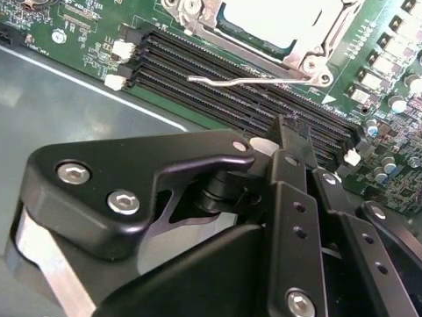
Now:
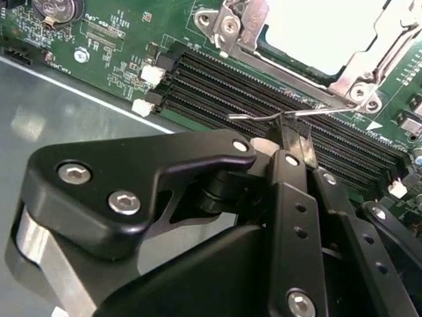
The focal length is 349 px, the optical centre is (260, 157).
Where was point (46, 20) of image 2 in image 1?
[25, 2]
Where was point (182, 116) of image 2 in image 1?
[153, 94]
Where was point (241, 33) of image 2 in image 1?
[202, 11]
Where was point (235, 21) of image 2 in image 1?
[196, 0]
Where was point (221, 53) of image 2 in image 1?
[185, 31]
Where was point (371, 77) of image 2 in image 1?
[321, 51]
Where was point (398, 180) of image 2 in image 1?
[353, 149]
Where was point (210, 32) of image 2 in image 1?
[175, 12]
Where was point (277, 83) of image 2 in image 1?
[238, 60]
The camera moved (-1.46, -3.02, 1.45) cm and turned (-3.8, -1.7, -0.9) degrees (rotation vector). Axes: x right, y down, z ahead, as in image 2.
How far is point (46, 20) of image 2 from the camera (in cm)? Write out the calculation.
Match in image 1: (25, 2)
Lens distortion: small
Corrected for the turn = (25, 2) rotated by (3.8, 1.7, 0.9) degrees = (35, -27)
Disparity in y = -27 - 20 = -47 px
Pixels from centre = -27 - 157 = -184 px
Depth = (focal length · move down - pixels from centre · move ahead) / disparity = (349 · (-3.02) - (-184) · 1.45) / (-47) = (-1053.98 - (-266.8)) / (-47) = -787.18 / (-47) = 16.7 cm
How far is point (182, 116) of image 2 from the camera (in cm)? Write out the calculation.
Match in image 1: (153, 94)
Lens distortion: small
Corrected for the turn = (153, 94) rotated by (3.8, 1.7, 0.9) degrees = (164, 69)
Disparity in y = 69 - 116 = -47 px
Pixels from centre = 69 - 157 = -88 px
Depth = (focal length · move down - pixels from centre · move ahead) / disparity = (349 · (-3.02) - (-88) · 1.45) / (-47) = (-1053.98 - (-127.6)) / (-47) = -926.38 / (-47) = 19.7 cm
